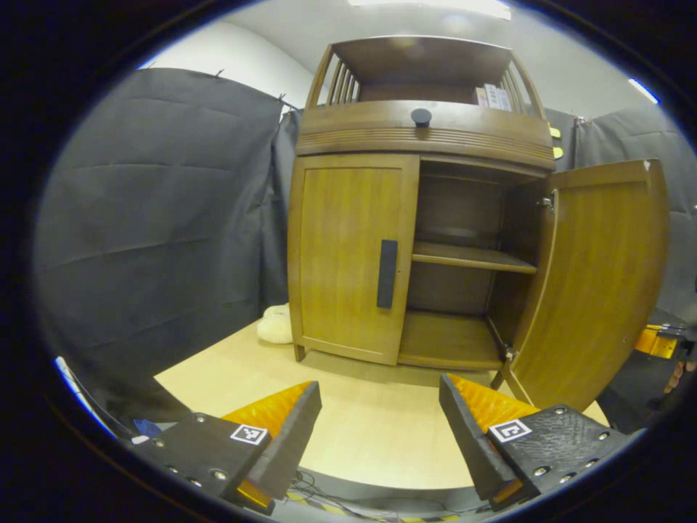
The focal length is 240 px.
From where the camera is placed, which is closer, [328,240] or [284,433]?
[284,433]

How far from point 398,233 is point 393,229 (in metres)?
0.014

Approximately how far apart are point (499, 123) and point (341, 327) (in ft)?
2.158

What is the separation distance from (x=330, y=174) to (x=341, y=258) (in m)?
0.217

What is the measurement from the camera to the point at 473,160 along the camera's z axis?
0.376 meters

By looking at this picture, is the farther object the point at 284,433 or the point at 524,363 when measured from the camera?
the point at 524,363

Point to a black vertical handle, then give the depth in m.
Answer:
[386,274], 0.474 m

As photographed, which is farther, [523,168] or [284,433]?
[523,168]

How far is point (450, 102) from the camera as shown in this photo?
351 mm

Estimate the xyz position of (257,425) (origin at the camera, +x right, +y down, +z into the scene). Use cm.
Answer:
(-4.8, 9.0, 8.0)

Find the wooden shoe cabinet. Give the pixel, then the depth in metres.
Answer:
(415, 131), 0.395 metres

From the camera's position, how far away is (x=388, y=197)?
0.451 metres

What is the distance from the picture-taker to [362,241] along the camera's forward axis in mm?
492

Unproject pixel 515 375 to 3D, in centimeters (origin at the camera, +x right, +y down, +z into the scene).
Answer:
(38.9, 30.8, 38.0)

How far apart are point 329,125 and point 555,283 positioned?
2.032 feet

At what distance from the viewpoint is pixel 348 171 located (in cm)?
46.9

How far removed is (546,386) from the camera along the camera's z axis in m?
0.254

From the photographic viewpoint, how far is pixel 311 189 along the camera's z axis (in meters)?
0.506

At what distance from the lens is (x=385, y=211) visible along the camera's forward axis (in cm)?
46.0
